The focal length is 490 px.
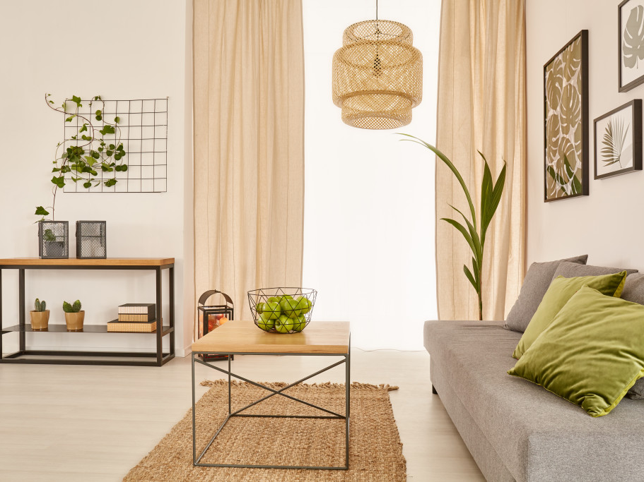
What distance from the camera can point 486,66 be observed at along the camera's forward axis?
12.4 ft

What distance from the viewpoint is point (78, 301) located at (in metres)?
3.68

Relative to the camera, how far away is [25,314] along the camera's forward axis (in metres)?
3.98

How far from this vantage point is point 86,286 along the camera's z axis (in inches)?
153

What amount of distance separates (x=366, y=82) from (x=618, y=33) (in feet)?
4.04

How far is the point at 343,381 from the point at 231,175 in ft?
6.15

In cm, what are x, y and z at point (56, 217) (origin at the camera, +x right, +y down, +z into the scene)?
(-209, -18, 391)

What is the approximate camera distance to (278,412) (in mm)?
2546

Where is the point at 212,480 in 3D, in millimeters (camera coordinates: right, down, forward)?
(-406, 889, 1834)

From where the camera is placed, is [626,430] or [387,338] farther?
[387,338]

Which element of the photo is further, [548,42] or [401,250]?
[401,250]

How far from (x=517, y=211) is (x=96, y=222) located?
3.19 m

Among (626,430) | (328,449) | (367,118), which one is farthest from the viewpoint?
(367,118)

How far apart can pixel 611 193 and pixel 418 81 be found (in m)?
1.14

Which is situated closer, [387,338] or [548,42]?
[548,42]

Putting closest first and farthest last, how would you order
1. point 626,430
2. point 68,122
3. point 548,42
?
point 626,430, point 548,42, point 68,122

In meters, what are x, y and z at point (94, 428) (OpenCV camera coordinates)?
(-1.09, 0.90, 2.38)

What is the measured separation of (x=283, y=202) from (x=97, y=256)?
1.45 m

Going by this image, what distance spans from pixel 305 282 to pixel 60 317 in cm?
196

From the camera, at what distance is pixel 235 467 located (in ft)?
6.38

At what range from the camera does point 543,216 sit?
343 centimetres

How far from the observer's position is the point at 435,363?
8.86 ft

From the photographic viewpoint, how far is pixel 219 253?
3.99m
